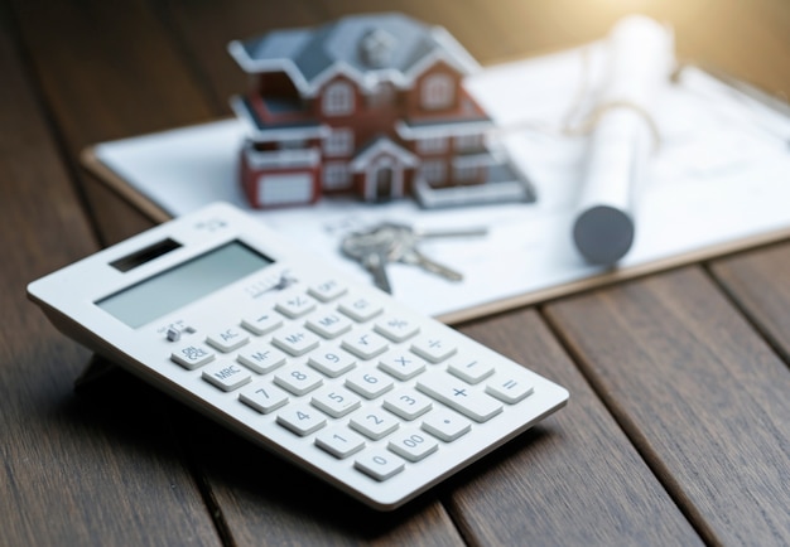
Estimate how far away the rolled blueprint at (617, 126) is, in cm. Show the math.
Edge pixels: (650, 18), (585, 261)
Real span ≈ 16.4 cm
Span in the image = √((650 - 585)² + (261 - 18)²) = 252 px
Focal length ≈ 1260 px
Depth = focal length × real span / span in the image = 1260 × 16.4 / 252 = 82.0 cm
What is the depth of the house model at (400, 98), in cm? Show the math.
Edge pixels: (229, 44), (534, 199)
Real span ≈ 21.9 cm
Span in the image = √((534 - 229)² + (199 - 44)²) = 342 px
Depth = focal length × real span / span in the image = 1260 × 21.9 / 342 = 80.7 cm
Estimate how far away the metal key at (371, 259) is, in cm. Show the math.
Edge pixels: (383, 225), (383, 291)
Real span ≈ 4.0 cm
Span in the image = 291 - 225 = 66 px
Depth = focal length × real span / span in the image = 1260 × 4.0 / 66 = 76.4 cm
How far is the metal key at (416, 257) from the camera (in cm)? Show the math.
Edge pixels: (389, 225), (487, 229)
Real span ≈ 5.8 cm
Span in the image = √((487 - 389)² + (229 - 225)²) = 98 px
Depth = focal length × real span / span in the image = 1260 × 5.8 / 98 = 74.6 cm
